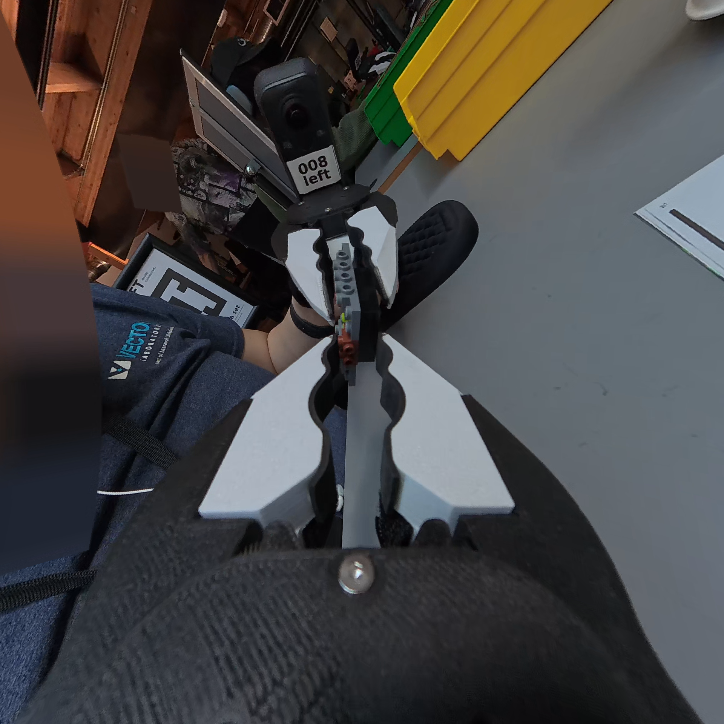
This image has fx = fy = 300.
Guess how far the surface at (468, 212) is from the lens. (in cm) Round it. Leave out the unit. 30
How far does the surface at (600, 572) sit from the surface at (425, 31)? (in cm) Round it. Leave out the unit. 77
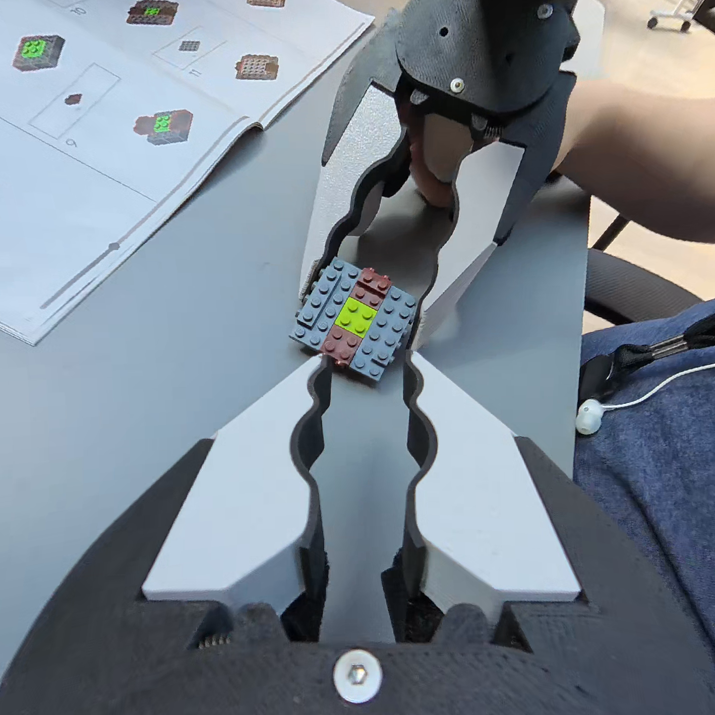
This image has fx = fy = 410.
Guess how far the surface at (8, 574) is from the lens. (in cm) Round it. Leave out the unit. 14
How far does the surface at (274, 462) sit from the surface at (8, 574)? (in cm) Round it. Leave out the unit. 13
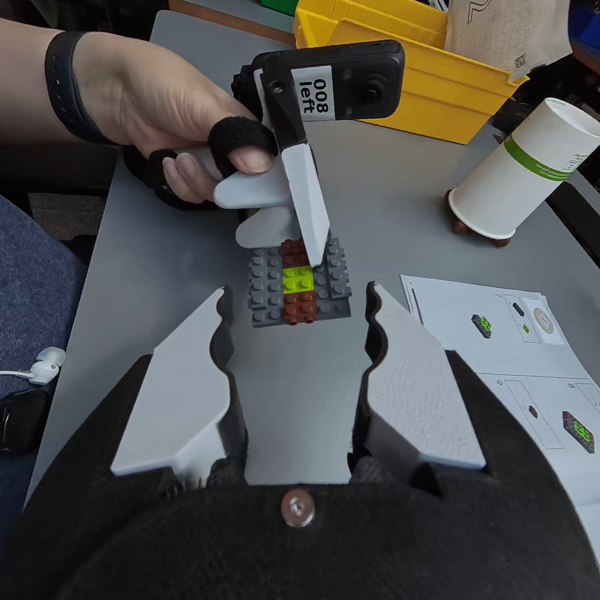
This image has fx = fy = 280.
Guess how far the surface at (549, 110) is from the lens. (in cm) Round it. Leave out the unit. 25
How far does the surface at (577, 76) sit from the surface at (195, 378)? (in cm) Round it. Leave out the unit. 241
